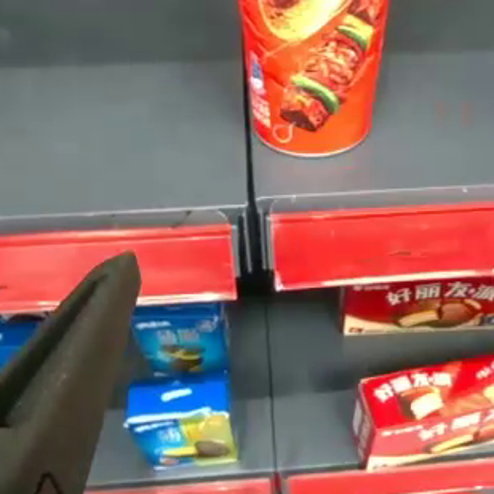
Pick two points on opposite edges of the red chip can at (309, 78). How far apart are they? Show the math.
True size ≈ 6.8 cm
Edges: (248, 78), (376, 78)
Size in pixels = 376 − 248 = 128 px
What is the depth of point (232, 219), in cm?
27.8
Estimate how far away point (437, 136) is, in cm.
31.3
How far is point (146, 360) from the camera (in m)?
0.681
